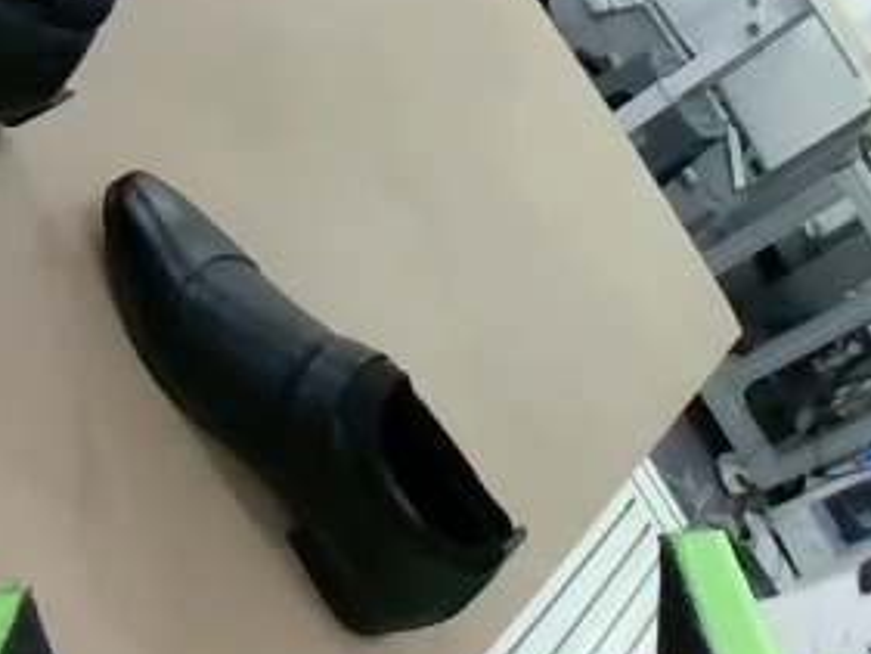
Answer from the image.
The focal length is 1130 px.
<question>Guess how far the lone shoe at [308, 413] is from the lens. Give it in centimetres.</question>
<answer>Roughly 51.3 centimetres.</answer>
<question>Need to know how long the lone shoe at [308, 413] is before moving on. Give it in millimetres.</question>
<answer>Around 270 millimetres long.</answer>
